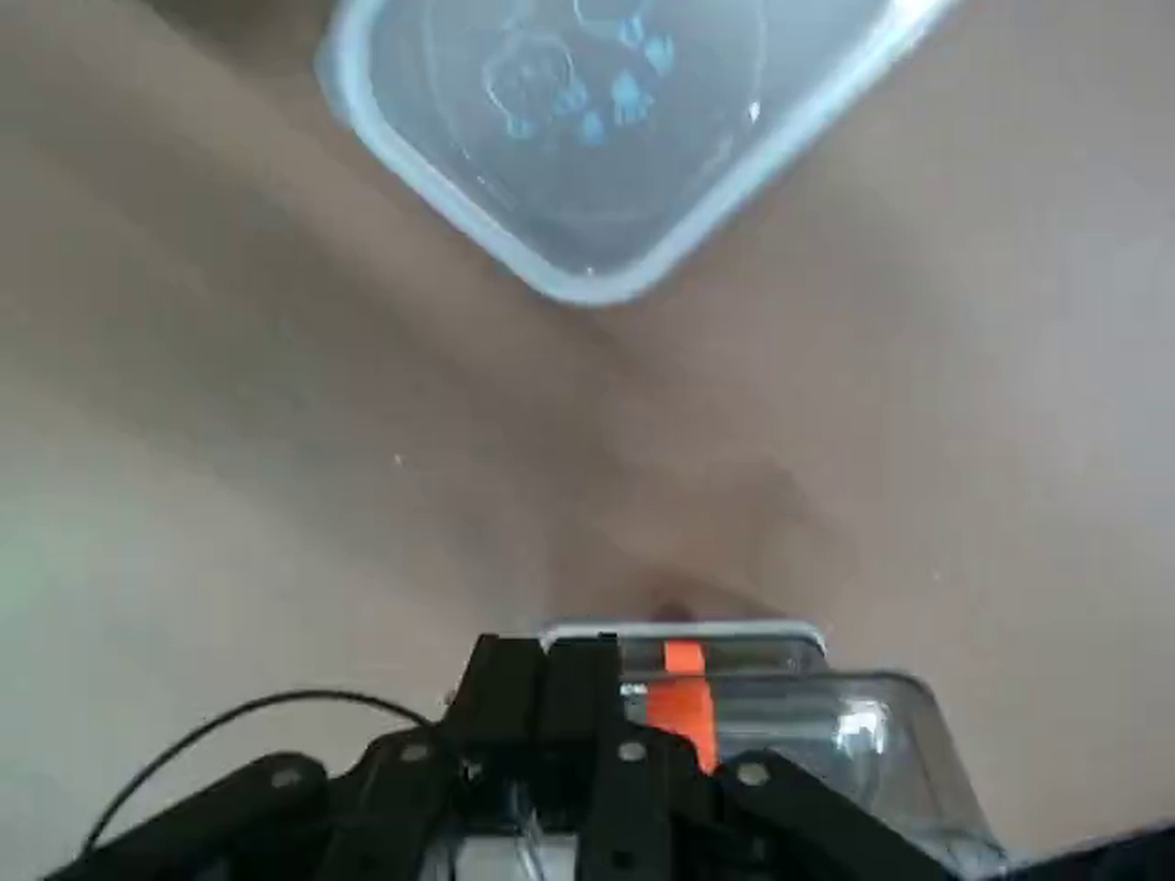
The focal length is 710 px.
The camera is 9 inches above the work surface.
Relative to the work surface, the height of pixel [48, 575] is 0 inches.
